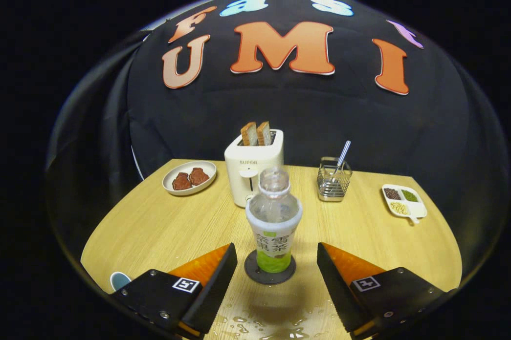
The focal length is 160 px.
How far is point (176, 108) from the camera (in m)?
0.562
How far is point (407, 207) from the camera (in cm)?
33.8
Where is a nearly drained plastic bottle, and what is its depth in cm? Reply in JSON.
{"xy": [273, 222], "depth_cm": 13.5}
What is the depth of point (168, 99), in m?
0.533
